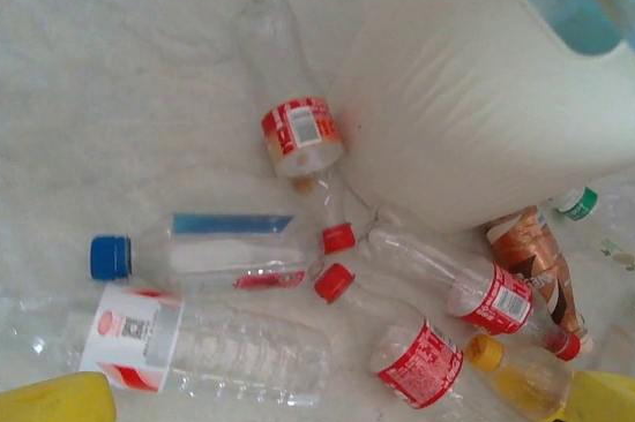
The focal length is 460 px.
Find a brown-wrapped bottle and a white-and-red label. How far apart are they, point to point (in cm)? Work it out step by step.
Brown-wrapped bottle: at (533, 260), depth: about 43.8 cm
White-and-red label: at (171, 345), depth: about 27.4 cm
Offset in the image plane: about 29.4 cm
Depth offset = 43.8 - 27.4 = 16.4 cm
Total distance = sqrt(offset in the image plane^2 + depth offset^2) = sqrt(29.4^2 + 16.4^2) = 33.7 cm
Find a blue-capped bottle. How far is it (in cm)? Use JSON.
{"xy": [206, 251], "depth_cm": 32.3}
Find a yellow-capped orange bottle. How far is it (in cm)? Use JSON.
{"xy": [522, 379], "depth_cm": 39.7}
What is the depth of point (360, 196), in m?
0.433
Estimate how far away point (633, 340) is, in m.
0.478
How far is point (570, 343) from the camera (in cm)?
43.1
